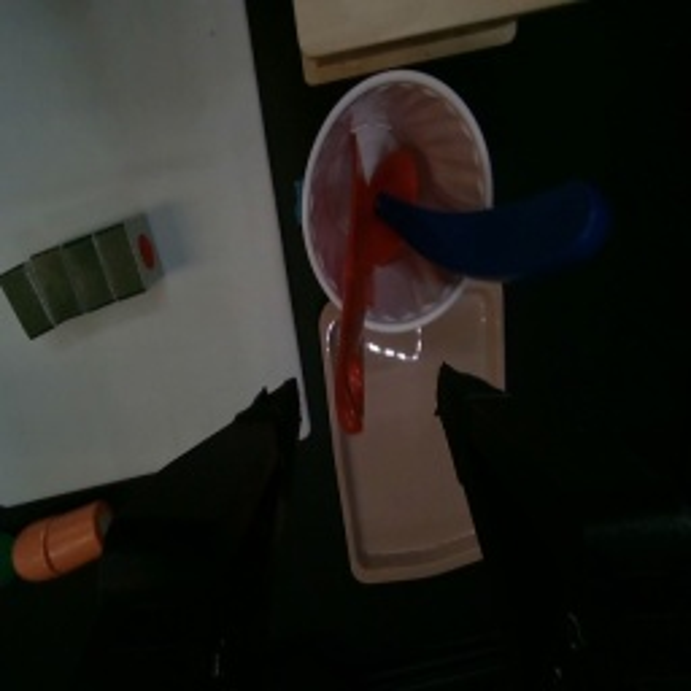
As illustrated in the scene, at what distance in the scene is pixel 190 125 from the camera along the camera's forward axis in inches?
10.93

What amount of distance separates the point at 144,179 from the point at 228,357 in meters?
0.110

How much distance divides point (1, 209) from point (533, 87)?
1.202 ft

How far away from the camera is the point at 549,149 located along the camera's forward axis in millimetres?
302

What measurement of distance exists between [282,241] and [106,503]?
0.218m

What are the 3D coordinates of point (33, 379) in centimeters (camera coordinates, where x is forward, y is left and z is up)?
(31.3, 23.6, -1.8)

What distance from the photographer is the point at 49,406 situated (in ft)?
1.050

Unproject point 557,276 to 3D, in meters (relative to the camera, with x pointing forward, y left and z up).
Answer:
(0.330, -0.165, 0.041)

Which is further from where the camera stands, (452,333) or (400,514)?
(400,514)

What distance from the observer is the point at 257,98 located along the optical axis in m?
0.277

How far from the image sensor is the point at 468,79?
0.936 feet

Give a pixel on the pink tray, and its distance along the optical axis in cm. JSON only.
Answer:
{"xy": [408, 500], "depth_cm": 37.3}

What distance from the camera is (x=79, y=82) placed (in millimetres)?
264

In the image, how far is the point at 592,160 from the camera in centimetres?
30.7

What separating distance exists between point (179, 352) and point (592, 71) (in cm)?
33.3

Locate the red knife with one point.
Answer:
[365, 298]

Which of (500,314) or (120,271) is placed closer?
(120,271)

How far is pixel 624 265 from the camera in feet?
1.093
